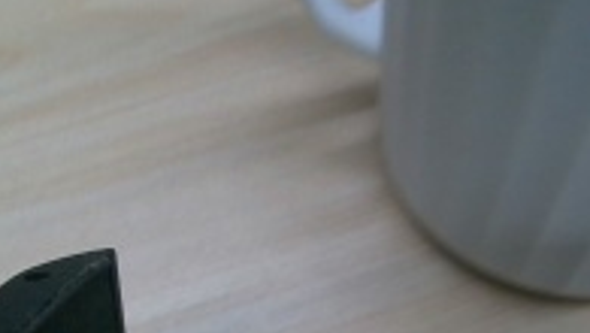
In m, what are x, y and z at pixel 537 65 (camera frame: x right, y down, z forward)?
(0.034, -0.014, 0.091)

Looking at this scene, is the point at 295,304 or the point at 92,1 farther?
the point at 92,1

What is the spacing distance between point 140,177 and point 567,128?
0.351ft

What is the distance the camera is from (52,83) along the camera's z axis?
0.621ft

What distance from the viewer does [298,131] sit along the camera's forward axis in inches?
6.82

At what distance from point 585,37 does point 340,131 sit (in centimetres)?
9.3

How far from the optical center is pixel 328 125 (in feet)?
0.571

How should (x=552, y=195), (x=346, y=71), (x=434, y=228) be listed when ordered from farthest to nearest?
(x=346, y=71) → (x=434, y=228) → (x=552, y=195)

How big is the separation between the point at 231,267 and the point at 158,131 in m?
0.046

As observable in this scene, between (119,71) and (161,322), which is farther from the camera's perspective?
(119,71)

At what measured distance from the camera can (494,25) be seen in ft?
0.303

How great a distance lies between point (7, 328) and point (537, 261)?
0.092m

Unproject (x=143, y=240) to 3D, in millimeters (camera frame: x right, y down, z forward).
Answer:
(-34, 17, 156)

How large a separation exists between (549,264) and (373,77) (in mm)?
78

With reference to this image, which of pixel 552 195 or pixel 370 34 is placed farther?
pixel 370 34

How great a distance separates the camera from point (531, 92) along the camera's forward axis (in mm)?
95

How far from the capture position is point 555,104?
94mm

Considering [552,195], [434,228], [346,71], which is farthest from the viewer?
[346,71]

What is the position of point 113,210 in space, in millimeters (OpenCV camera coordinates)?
(-42, 11, 162)

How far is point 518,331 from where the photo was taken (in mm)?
132

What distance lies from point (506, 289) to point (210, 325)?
2.53 inches

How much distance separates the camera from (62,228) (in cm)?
16.0

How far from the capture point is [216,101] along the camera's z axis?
0.181 m
